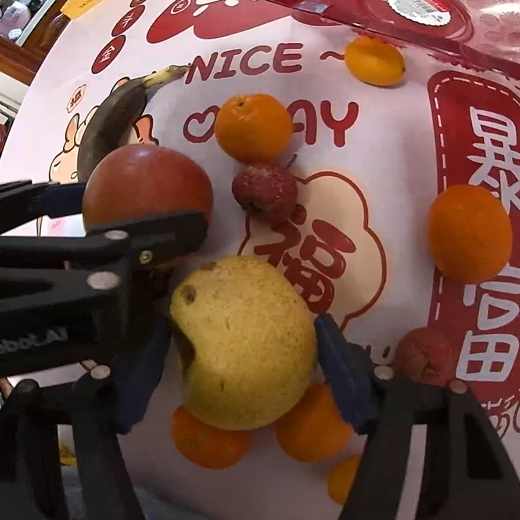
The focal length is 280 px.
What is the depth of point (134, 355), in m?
0.083
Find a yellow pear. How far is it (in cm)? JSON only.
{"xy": [246, 336], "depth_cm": 8.2}
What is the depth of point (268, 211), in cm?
12.8
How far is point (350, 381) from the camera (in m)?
0.071
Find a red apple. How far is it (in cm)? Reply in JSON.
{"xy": [266, 190], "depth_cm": 12.3}
